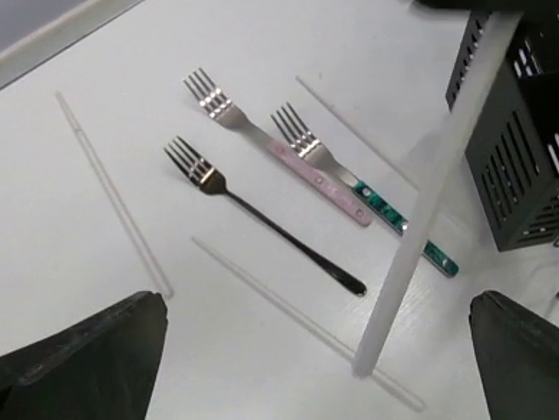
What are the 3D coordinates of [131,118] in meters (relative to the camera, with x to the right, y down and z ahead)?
(-0.136, -0.084, 0.540)

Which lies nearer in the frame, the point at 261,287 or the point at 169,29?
the point at 261,287

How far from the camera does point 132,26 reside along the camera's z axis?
23.18 inches

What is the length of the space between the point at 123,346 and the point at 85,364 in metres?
0.02

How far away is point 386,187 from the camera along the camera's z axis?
1.652 feet

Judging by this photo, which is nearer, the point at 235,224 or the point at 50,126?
the point at 235,224

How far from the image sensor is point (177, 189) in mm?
506

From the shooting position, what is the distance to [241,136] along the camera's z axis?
1.735 ft

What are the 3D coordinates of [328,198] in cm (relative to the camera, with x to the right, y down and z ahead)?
(4.4, -1.0, 49.6)

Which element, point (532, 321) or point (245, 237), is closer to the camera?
point (532, 321)

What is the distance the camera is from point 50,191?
1.669ft

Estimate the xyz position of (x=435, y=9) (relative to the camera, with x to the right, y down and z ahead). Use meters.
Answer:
(0.034, -0.044, 0.121)

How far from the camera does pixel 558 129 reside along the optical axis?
13.67 inches

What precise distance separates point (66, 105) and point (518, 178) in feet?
1.34

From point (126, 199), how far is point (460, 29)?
38.0 centimetres

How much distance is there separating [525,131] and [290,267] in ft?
0.71

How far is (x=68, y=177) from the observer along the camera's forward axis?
51.4cm

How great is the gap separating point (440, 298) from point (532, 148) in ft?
0.52

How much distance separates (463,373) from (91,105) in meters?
0.41

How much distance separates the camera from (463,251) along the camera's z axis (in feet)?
1.56

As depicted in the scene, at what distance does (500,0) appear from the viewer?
121 mm

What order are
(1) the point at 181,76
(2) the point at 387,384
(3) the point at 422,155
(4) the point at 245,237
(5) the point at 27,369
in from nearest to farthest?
(5) the point at 27,369 → (2) the point at 387,384 → (4) the point at 245,237 → (3) the point at 422,155 → (1) the point at 181,76

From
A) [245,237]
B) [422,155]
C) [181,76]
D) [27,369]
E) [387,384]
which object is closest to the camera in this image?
[27,369]
